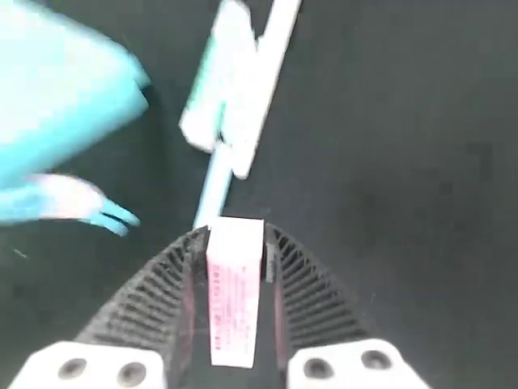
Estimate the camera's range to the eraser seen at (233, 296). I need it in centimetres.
12.7 centimetres.

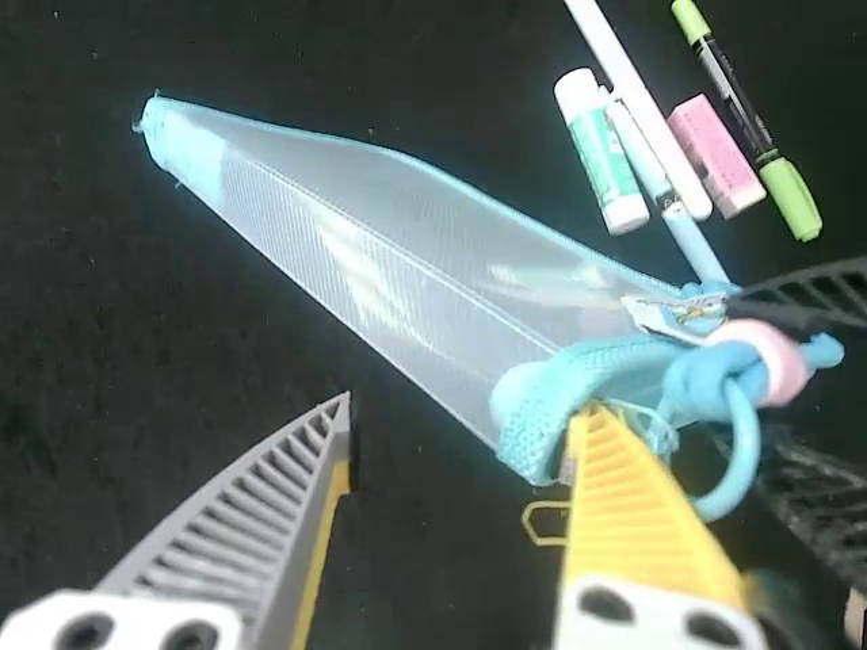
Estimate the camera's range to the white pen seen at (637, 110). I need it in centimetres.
27.1 centimetres.

